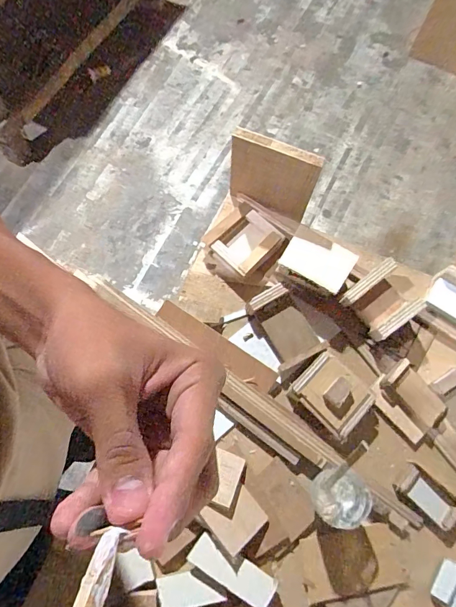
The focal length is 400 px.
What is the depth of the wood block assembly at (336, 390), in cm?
55.5
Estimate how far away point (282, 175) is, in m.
0.58
